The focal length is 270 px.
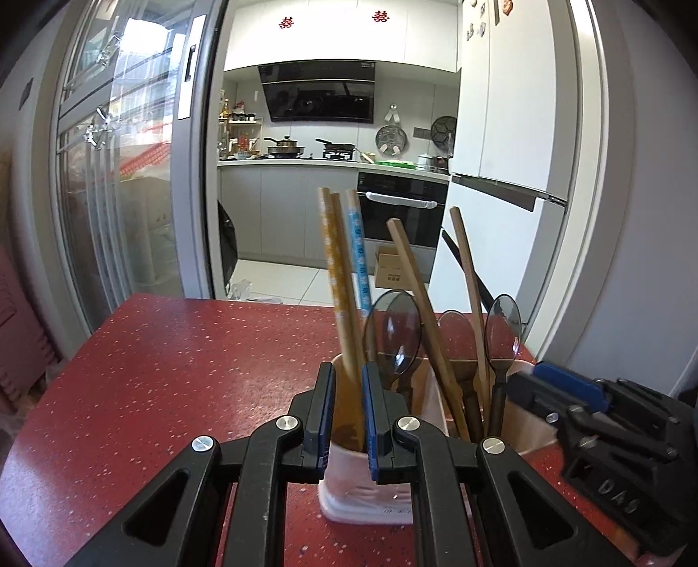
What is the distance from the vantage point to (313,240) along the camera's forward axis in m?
1.924

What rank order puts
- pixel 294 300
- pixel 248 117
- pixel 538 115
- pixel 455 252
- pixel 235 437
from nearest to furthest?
pixel 235 437, pixel 538 115, pixel 455 252, pixel 294 300, pixel 248 117

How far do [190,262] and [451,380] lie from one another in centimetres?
48.9

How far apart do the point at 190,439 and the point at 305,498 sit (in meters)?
0.131

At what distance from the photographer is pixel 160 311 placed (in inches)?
16.09

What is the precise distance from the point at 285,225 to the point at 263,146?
0.749 metres

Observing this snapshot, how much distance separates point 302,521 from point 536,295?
564 mm

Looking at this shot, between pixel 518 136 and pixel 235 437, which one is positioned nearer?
pixel 235 437

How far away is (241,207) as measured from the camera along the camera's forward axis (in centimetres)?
187.2

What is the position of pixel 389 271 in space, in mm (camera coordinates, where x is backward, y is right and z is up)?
(-1757, 263, 81)

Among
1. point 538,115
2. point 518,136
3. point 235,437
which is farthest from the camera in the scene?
point 518,136

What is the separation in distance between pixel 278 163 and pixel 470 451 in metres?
1.935

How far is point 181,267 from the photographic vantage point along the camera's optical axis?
0.471 m

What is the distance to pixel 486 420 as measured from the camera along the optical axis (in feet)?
0.516

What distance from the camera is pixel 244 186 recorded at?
5.909 ft

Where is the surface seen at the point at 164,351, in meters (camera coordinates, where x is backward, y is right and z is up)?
(-0.322, -0.265, -0.093)

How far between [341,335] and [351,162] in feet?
5.692

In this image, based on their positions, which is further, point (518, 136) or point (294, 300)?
point (294, 300)

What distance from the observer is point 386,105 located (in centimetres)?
187.5

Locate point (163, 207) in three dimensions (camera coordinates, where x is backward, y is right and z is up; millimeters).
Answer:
(-535, -444, 189)

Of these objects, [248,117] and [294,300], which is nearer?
[294,300]

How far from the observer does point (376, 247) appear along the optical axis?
188.7 centimetres

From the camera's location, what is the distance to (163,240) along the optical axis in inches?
22.61
